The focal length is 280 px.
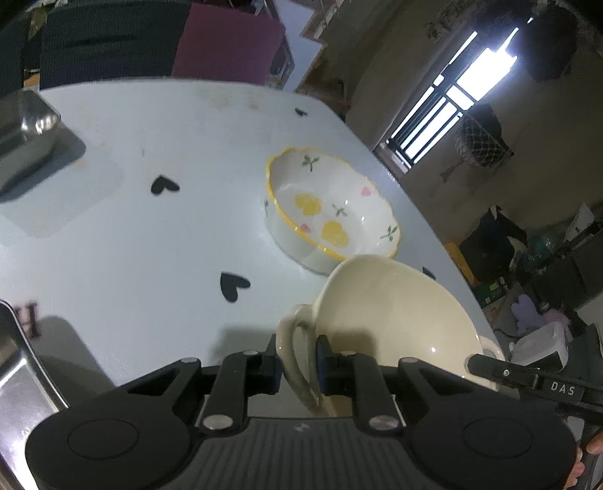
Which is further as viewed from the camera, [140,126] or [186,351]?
[140,126]

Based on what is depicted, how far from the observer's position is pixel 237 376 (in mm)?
85

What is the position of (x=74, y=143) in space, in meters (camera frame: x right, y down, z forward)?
(-0.219, -0.128, 0.184)

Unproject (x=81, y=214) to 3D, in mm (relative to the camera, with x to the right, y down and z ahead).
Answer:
(-165, -46, 162)

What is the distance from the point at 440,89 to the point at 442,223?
118.9 cm

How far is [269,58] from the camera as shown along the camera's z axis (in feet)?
4.818

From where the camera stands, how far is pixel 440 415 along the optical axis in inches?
2.38

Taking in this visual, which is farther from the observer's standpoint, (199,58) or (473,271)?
(473,271)

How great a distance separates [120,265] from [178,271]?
42 mm

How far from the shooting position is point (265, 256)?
22.2cm

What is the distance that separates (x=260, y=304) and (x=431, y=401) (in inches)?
5.75

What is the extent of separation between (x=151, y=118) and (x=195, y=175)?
0.111 meters

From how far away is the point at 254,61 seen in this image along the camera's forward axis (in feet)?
4.699

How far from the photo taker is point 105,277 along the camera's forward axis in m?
0.153

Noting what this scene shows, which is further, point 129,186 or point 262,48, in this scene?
point 262,48

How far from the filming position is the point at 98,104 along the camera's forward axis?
22.1cm

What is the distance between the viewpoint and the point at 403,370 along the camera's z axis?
8.5 centimetres

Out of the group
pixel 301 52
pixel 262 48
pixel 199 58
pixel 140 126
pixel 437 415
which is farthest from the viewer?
pixel 301 52

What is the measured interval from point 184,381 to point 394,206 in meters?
0.359

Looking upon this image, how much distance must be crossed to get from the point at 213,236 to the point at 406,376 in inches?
6.85

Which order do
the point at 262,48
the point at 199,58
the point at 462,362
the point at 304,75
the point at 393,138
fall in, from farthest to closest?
1. the point at 393,138
2. the point at 304,75
3. the point at 262,48
4. the point at 199,58
5. the point at 462,362

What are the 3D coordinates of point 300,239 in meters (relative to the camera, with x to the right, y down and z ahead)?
(0.000, -0.027, 0.212)

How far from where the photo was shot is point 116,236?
0.556ft
